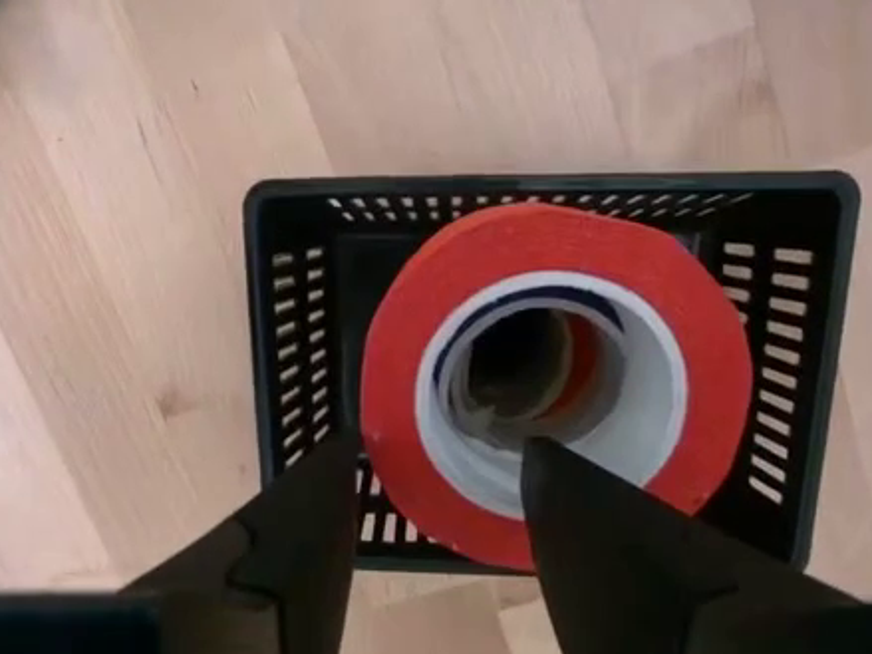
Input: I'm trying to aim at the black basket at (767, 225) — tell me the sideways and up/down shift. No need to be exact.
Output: right by 9 centimetres, up by 3 centimetres
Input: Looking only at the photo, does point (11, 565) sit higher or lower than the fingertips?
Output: lower
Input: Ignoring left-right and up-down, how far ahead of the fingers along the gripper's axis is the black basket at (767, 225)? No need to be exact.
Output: 8 centimetres
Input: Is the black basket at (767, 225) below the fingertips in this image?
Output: no
